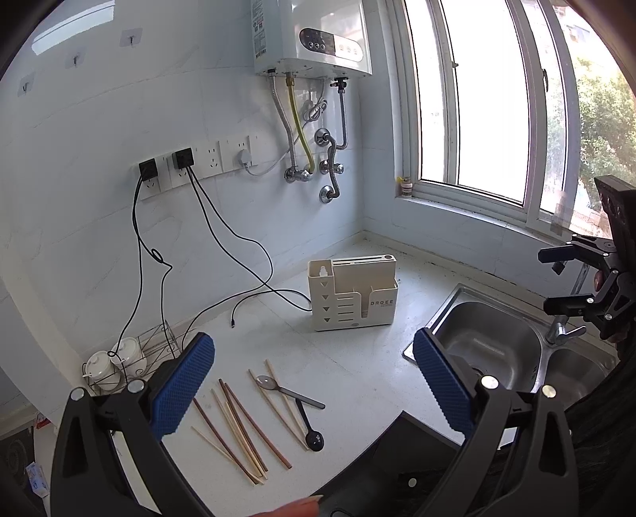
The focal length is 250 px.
est. distance the metal spoon @ (286, 389) to the surface at (494, 304) ... 662 millimetres
true distance the black spoon @ (312, 434) to the white kitchen counter @ (357, 358) ... 214 millimetres
the surface at (455, 208) or the black spoon @ (312, 434) in front ... the black spoon @ (312, 434)
camera depth of the metal spoon @ (286, 389) ... 472 millimetres
front-most of the surface at (428, 348), the surface at (317, 331) ... the surface at (428, 348)
the cream utensil holder @ (351, 295) camera depth ... 563 millimetres
the white kitchen counter @ (357, 358) range from camera ... 536 millimetres
front-most of the surface at (291, 464), the surface at (274, 286) ... the surface at (291, 464)
